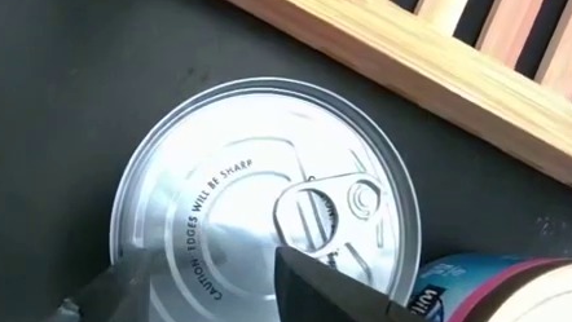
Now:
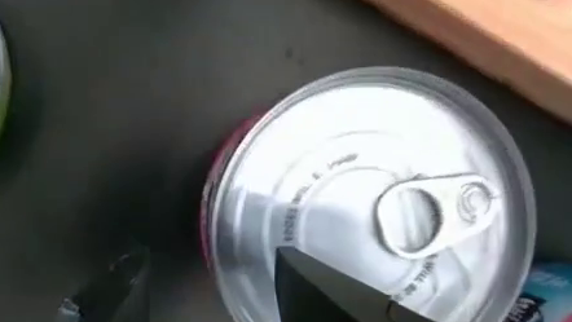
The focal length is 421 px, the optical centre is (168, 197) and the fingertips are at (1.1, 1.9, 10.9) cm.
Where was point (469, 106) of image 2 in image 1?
[343, 109]
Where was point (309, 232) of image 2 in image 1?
[213, 239]
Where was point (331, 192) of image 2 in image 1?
[230, 198]
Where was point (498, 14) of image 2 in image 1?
[370, 26]
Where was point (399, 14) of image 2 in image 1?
[289, 31]
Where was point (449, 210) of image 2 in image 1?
[343, 208]
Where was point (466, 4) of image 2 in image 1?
[342, 18]
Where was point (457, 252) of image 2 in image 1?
[355, 248]
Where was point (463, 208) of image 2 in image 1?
[356, 206]
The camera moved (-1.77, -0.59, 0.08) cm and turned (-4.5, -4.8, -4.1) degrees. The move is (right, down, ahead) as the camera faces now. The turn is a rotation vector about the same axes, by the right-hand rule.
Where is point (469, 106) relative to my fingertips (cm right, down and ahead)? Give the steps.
In image 1: (343, 109)
Lens distortion: small
With the camera's turn undone = (343, 109) rotated by (4.5, 4.8, 4.1) degrees = (397, 84)
Disparity in x = 397 - 469 = -72 px
Pixels from centre = 397 - 168 = 229 px
Depth = (focal length * move right - pixels from centre * move ahead) / disparity = (421 * (-1.77) - 229 * 0.08) / (-72) = (-745.17 - 18.32) / (-72) = -763.49 / (-72) = 10.6 cm
Right of the camera = (x - centre x) * depth / focal length = (469 - 168) * 10.6 / 421 = 7.6 cm
Down from the camera = (y - centre y) * depth / focal length = (106 - 197) * 10.6 / 421 = -2.3 cm
From the fingertips = (right, down, depth) - fingertips = (7.6, -2.3, 10.6) - (1.1, 1.9, 10.9) = (6.5, -4.2, -0.3) cm
Would closing now pinch that exact spot? no
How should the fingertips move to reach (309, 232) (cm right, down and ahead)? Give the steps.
In image 1: (213, 239)
Lens distortion: small
With the camera's turn undone = (213, 239) rotated by (4.5, 4.8, 4.1) degrees = (247, 211)
Disparity in x = 247 - 309 = -62 px
Pixels from centre = 247 - 168 = 79 px
Depth = (focal length * move right - pixels from centre * move ahead) / disparity = (421 * (-1.77) - 79 * 0.08) / (-62) = (-745.17 - 6.32) / (-62) = -751.49 / (-62) = 12.1 cm
Right of the camera = (x - centre x) * depth / focal length = (309 - 168) * 12.1 / 421 = 4.1 cm
Down from the camera = (y - centre y) * depth / focal length = (232 - 197) * 12.1 / 421 = 1.0 cm
From the fingertips = (right, down, depth) - fingertips = (4.1, 1.0, 12.1) - (1.1, 1.9, 10.9) = (3.0, -0.9, 1.2) cm
Would closing now pinch that exact spot? maybe
